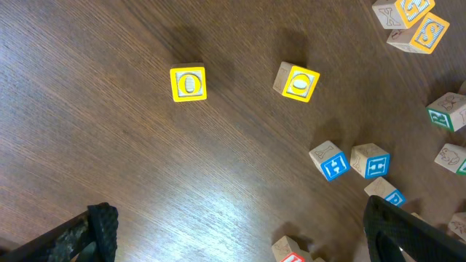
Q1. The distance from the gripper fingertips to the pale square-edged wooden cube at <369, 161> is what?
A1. roughly 0.245 m

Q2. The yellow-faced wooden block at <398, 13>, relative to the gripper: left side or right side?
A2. right

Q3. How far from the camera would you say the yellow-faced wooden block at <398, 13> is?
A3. roughly 0.214 m

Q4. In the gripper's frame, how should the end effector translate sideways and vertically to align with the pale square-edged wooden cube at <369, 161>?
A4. right: 0.162 m and down: 0.082 m

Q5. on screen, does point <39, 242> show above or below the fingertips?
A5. below

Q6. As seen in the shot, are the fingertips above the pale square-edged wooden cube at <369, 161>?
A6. no

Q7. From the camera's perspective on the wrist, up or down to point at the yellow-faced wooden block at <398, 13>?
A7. up

